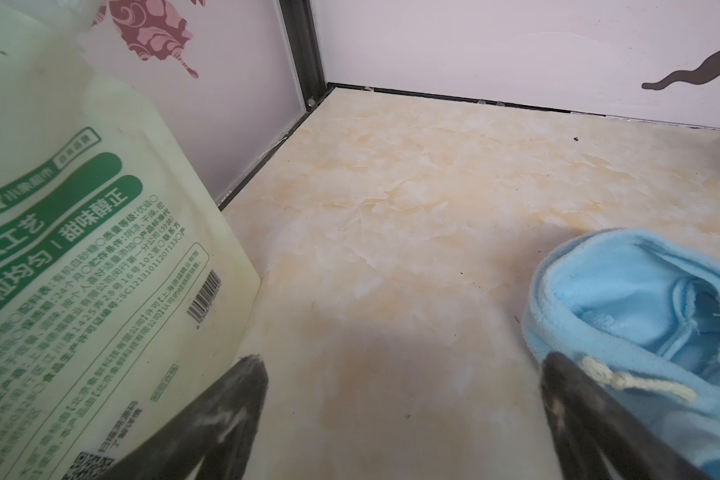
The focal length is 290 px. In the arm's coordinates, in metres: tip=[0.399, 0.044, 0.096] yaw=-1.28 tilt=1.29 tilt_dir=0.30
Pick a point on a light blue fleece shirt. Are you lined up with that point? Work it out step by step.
Light blue fleece shirt: pixel (635, 302)
Going straight down, the gripper lands at: (400, 439)
Offset right in the picture ≈ 0.155 m
Offset up in the picture ≈ 0.064 m
Picture right, in the arm's axes = (cos(yaw), sin(yaw)) = (cos(-1.28), sin(-1.28)) = (0.287, -0.958)
Picture up, in the arm's axes = (-sin(yaw), cos(yaw)) = (0.958, 0.287)
Move = offset right × picture right + offset up × picture up = 0.155 × (0.287, -0.958) + 0.064 × (0.958, 0.287) = (0.106, -0.130) m
New position = tip + move = (0.399, 0.044) + (0.106, -0.130) = (0.505, -0.086) m
Length of the move = √(0.106² + (-0.130)²) = 0.168 m
Lined up (within 0.02 m)? 0.168 ≥ 0.02, so no
